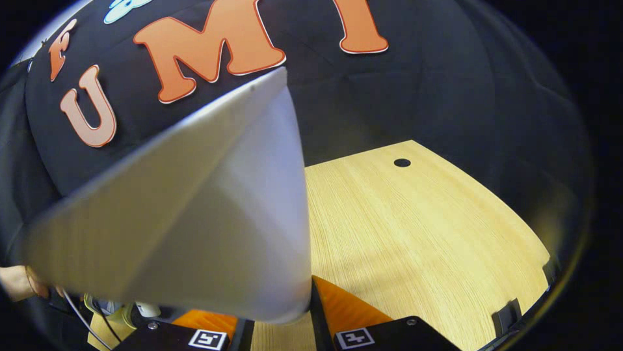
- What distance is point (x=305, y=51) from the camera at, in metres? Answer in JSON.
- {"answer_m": 0.465}
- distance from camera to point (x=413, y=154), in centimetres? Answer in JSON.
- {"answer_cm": 67.3}
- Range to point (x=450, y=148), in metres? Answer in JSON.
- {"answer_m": 0.765}
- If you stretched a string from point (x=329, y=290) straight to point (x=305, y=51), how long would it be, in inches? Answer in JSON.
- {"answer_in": 22.7}
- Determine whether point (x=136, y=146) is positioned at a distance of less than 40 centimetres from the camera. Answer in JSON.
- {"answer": false}
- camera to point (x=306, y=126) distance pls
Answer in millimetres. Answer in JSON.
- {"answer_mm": 612}
